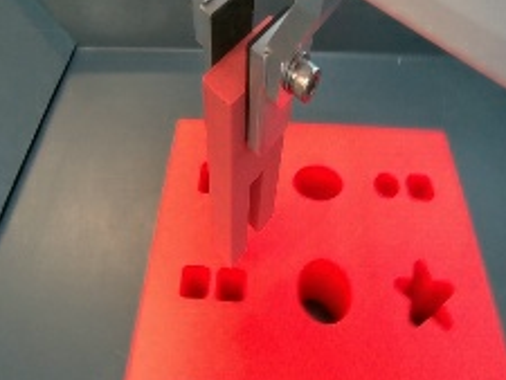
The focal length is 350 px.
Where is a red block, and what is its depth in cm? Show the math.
Position in the image: (358, 329)
Edge pixels: (142, 297), (491, 297)
Apparent size = 491 - 142 = 349 px
True size ≈ 22.6 cm
Distance from the camera = focal length · true size / apparent size = 350 · 22.6 / 349 = 22.7 cm
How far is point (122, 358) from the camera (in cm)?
26.4
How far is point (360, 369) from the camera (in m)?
0.207
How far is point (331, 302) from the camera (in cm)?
25.9
